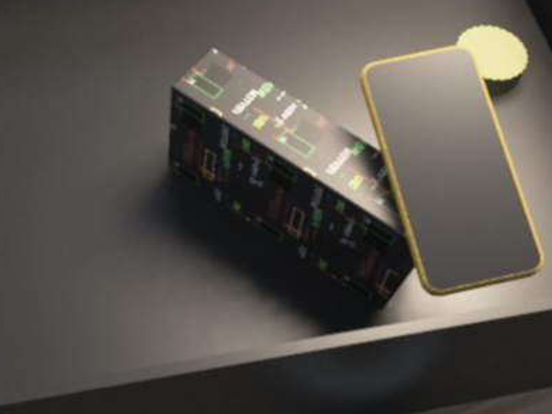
<question>From this vantage point, how far off is the phone at column 449, row 172 (mm)? Answer in a sentence.</question>
<answer>Looking through the camera, the phone at column 449, row 172 is about 574 mm away.</answer>
<question>How far would I have to move to get from the box at column 290, row 175 to the phone at column 449, row 172 in a straight line (mm)? Answer in a sentence.</question>
<answer>As the crow flies, the box at column 290, row 175 to the phone at column 449, row 172 is 91 mm.</answer>
<question>At what distance from the camera does the box at column 290, row 175 appear (mm)? Answer in a sentence.</question>
<answer>The range from the camera to the box at column 290, row 175 is 597 mm.</answer>
<question>What's the length of the vector from point column 380, row 187 to point column 79, row 40 (mm)? Answer in a sentence.</question>
<answer>distance from point column 380, row 187 to point column 79, row 40 is roughly 275 mm</answer>
<question>Distance of point column 62, row 244 from camera < 1000 mm? Write 1 for yes and 0 for no.</question>
<answer>1</answer>
